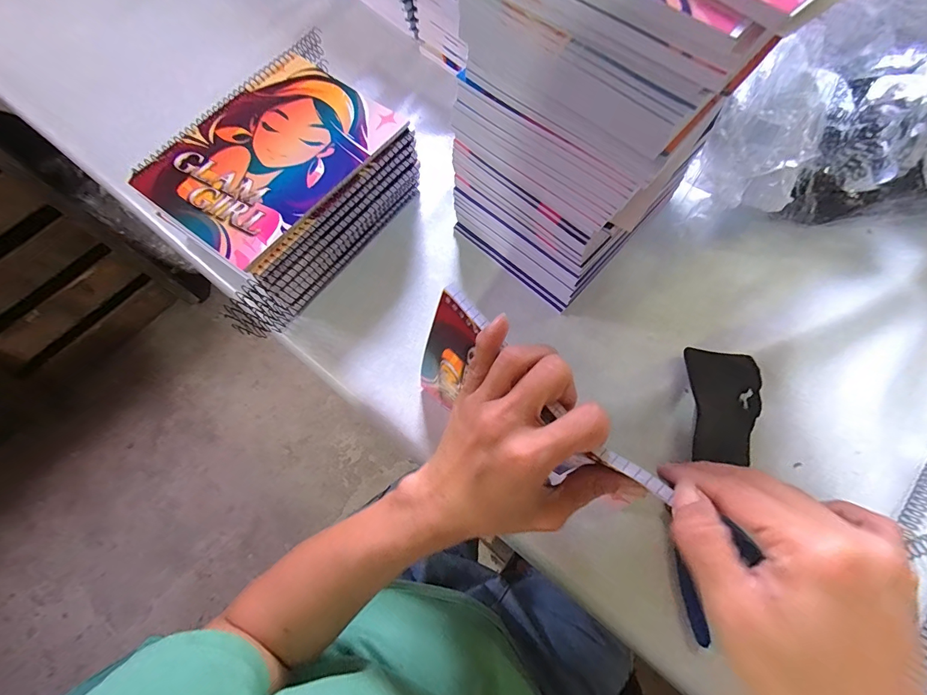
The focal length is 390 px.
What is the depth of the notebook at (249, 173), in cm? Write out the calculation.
Endpoints: (184, 228), (346, 84)
True size: about 19.2 cm
Size in pixels = sqrt((346 - 184)^2 + (228 - 84)^2) = 217 px
Depth = focal length * true size / size in pixels = 390 * 19.2 / 217 = 34.5 cm
